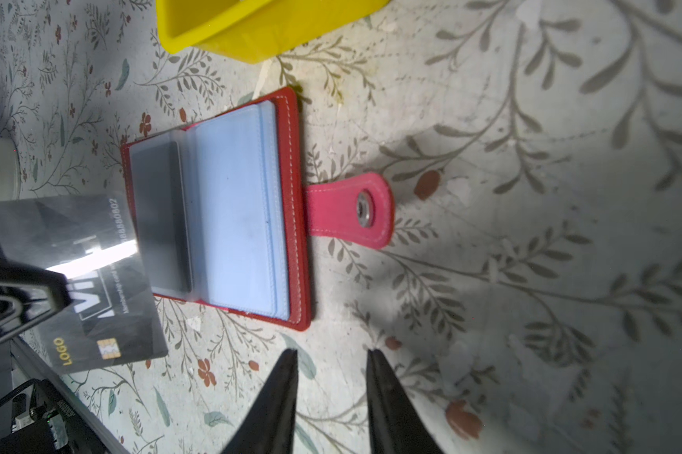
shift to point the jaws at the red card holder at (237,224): left: 5.0 cm, up: 2.4 cm
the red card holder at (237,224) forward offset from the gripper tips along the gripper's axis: 5.5 cm
